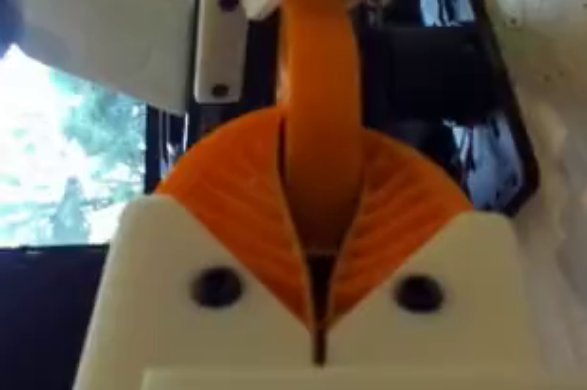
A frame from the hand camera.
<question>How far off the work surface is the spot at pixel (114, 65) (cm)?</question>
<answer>approximately 22.5 cm</answer>
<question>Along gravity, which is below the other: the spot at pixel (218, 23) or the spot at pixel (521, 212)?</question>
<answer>the spot at pixel (521, 212)</answer>
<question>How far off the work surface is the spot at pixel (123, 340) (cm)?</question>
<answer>approximately 20.7 cm</answer>
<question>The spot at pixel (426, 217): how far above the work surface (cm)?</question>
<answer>approximately 15.4 cm</answer>
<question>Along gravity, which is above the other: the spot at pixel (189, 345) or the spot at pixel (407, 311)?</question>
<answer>the spot at pixel (189, 345)</answer>
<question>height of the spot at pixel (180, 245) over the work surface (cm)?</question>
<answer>approximately 19.9 cm</answer>
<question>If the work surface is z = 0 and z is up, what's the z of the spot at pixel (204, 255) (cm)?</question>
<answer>approximately 19.5 cm</answer>
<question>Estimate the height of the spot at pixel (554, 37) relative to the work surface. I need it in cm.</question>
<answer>approximately 0.0 cm</answer>
